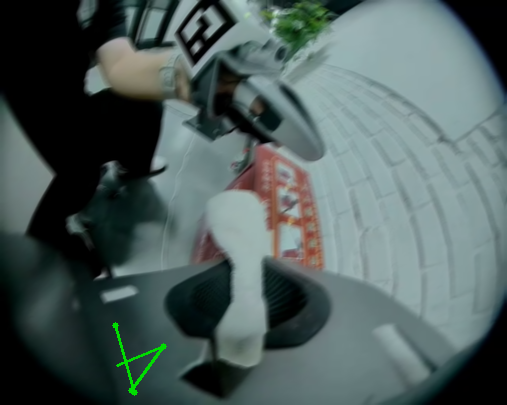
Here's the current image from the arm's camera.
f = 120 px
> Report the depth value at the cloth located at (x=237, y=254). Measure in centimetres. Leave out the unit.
9.4
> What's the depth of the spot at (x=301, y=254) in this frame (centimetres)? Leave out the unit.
19.7
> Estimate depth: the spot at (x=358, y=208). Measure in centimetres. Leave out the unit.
24.5
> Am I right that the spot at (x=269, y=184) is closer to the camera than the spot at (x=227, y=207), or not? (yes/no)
no
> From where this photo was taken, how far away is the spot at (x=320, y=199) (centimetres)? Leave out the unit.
35.3
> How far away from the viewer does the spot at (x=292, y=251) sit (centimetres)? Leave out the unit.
18.9
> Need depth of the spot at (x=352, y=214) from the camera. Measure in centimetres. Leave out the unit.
25.3
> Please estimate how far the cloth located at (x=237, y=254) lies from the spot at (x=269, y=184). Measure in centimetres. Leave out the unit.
16.2
